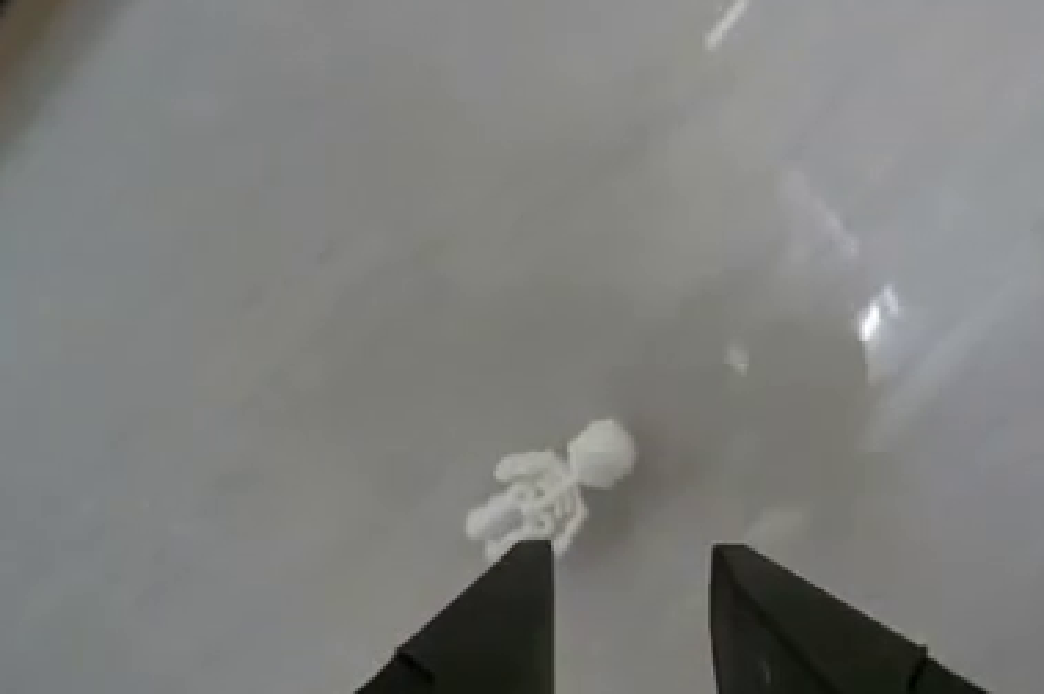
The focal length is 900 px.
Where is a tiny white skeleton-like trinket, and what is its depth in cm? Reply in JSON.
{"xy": [552, 486], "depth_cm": 17.2}
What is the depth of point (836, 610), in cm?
8.6
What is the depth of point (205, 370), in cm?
17.7
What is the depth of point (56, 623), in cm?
18.7
